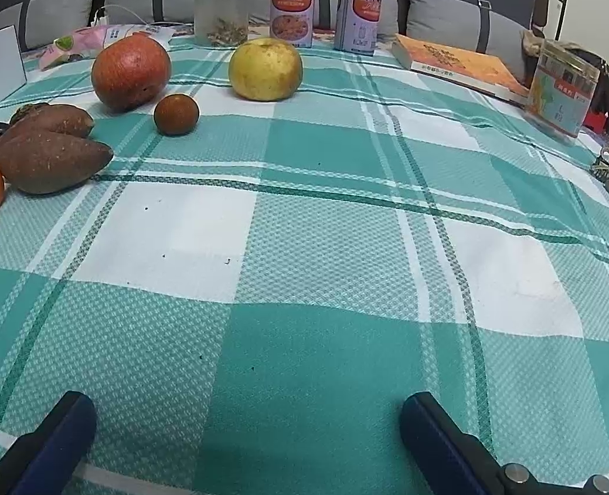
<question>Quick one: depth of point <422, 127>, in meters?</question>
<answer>About 0.292 m</answer>
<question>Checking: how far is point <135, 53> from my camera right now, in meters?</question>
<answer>About 0.231 m</answer>
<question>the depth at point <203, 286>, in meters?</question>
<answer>About 0.138 m</answer>
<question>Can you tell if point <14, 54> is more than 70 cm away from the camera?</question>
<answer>Nope</answer>
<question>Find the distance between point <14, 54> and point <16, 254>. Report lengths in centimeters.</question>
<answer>About 42.1 cm</answer>
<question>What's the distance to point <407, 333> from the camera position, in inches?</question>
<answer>About 5.2 in</answer>
